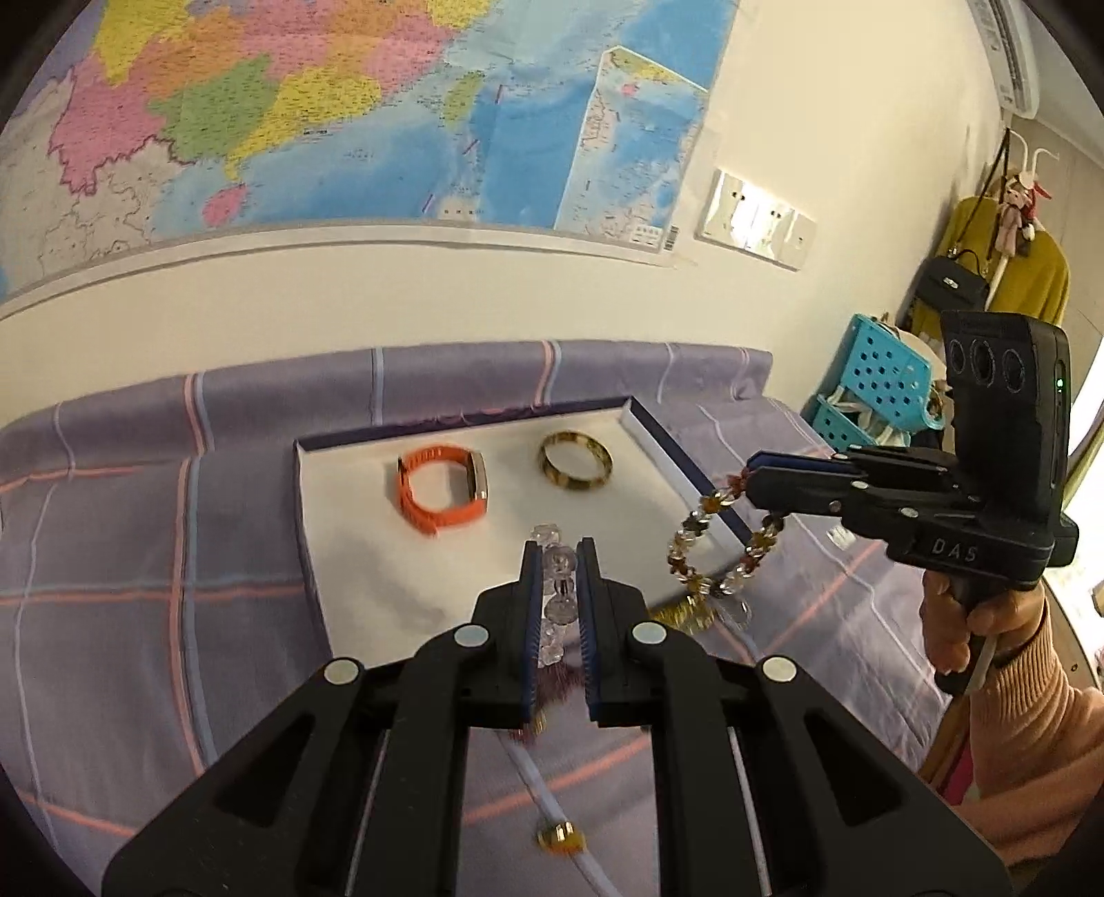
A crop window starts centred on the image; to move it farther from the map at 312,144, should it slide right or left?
right
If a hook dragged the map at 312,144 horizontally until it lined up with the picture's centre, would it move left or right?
right
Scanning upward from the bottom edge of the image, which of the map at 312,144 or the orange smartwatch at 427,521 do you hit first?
the orange smartwatch
